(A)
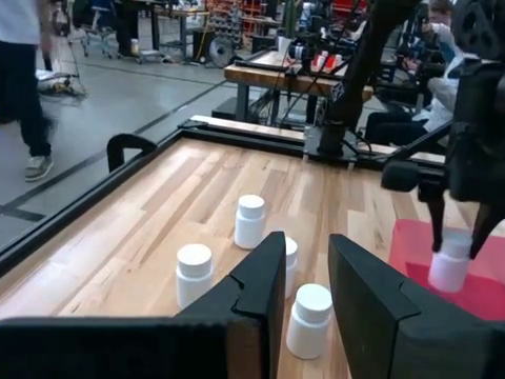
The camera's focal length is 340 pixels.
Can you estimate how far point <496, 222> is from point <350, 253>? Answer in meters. 0.4
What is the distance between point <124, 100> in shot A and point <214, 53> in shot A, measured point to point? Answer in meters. 1.9
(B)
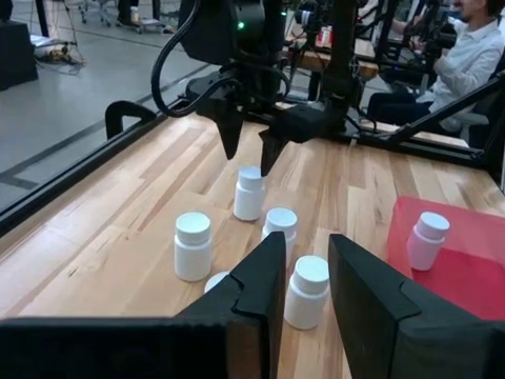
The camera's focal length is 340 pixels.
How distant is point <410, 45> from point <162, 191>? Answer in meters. 2.5
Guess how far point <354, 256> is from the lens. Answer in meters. 0.1
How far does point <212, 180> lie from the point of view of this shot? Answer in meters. 0.6
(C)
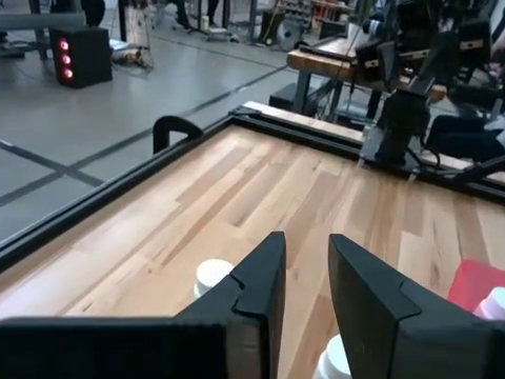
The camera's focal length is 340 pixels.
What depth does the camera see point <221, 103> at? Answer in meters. 3.3
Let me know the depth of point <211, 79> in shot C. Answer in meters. 3.9
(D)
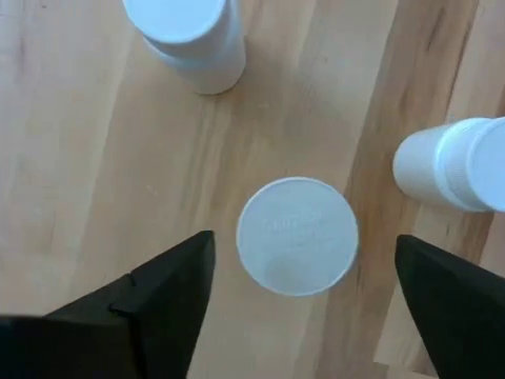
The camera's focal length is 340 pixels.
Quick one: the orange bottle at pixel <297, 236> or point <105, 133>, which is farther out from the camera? point <105, 133>
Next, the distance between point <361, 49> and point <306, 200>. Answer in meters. 0.1
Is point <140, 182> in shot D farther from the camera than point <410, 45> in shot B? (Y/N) N
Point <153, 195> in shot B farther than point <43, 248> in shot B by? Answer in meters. 0.1
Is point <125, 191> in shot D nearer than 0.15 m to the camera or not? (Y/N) N
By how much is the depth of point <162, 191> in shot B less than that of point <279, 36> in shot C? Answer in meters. 4.5
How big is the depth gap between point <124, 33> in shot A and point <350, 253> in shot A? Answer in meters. 4.9
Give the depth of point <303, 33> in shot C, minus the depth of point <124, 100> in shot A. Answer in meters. 1.0
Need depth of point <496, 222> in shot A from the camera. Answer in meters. 0.3
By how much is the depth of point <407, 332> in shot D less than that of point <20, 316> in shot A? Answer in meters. 0.2
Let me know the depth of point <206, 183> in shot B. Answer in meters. 0.6
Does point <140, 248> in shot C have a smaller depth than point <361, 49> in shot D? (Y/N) N
